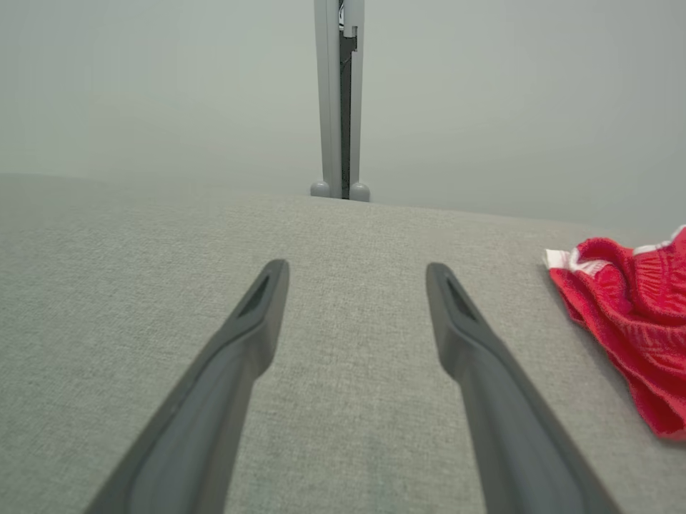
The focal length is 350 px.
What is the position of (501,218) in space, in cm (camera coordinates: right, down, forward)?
(16.0, -4.0, 34.4)

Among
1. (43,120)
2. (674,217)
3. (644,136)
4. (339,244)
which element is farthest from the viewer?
(43,120)

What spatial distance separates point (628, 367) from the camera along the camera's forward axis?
6.80 inches

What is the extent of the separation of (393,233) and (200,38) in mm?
493

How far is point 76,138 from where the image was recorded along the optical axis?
28.00 inches

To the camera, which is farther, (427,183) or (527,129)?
(427,183)

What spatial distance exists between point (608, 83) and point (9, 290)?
0.72 metres

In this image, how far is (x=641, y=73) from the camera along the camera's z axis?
0.46 metres

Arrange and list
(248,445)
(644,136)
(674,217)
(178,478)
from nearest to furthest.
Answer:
1. (178,478)
2. (248,445)
3. (644,136)
4. (674,217)

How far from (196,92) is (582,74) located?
0.62m

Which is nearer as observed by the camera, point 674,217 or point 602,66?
point 602,66

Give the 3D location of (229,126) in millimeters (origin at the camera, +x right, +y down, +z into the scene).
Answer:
(-206, -238, 634)

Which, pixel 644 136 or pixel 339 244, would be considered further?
pixel 644 136

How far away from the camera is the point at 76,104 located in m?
0.67

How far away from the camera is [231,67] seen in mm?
573

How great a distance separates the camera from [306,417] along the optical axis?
17.3 cm

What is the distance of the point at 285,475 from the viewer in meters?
0.15

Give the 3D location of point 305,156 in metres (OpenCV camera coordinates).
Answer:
(-0.069, -0.186, 0.643)

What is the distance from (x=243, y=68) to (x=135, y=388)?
21.36 inches

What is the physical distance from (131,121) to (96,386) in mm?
639

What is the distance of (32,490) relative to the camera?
14.9 cm

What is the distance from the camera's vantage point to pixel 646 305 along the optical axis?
18.4 centimetres

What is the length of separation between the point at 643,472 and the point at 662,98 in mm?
573
